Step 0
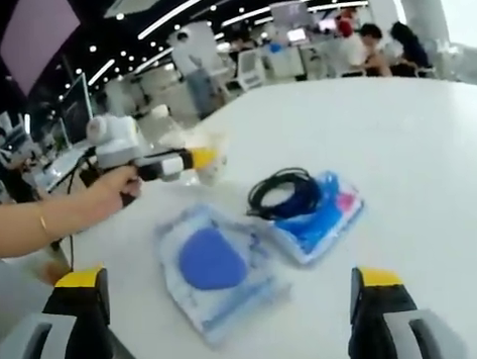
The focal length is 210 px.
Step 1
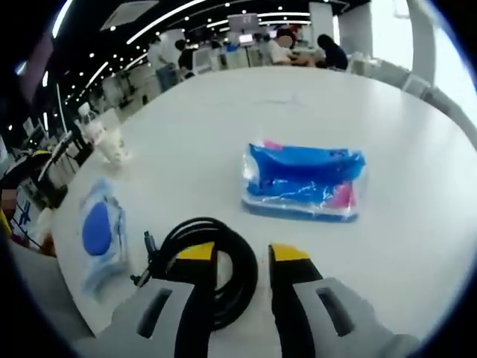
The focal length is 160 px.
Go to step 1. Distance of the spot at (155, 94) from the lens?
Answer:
346.3 centimetres
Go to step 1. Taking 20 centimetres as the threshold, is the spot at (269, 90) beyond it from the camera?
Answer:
yes
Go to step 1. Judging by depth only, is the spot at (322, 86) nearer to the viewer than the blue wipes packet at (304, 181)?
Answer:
no
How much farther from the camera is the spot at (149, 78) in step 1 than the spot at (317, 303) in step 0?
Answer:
303.7 centimetres
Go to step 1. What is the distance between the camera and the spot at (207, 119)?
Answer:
33.8 centimetres
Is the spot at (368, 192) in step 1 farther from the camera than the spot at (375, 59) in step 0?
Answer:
no
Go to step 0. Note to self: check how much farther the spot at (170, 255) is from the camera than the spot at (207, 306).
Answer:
8.2 centimetres
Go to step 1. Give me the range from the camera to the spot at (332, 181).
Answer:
15.2 centimetres
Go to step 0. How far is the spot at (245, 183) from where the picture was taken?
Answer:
39.6 centimetres
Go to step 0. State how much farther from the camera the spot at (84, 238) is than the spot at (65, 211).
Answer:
18.4 centimetres
